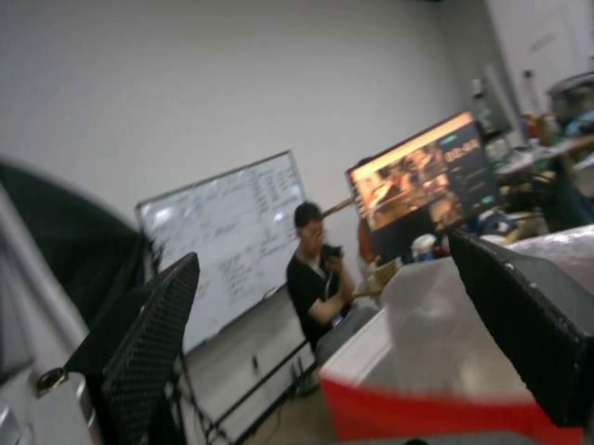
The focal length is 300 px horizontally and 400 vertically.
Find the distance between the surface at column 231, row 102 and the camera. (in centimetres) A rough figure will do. 266 cm
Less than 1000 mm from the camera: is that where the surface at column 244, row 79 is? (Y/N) N
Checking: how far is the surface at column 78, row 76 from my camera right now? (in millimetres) 2055 mm
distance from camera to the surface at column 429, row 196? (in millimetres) 1258 mm
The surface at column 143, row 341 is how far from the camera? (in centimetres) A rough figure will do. 8 cm
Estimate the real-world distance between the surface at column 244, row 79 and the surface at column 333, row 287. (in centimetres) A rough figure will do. 174 cm
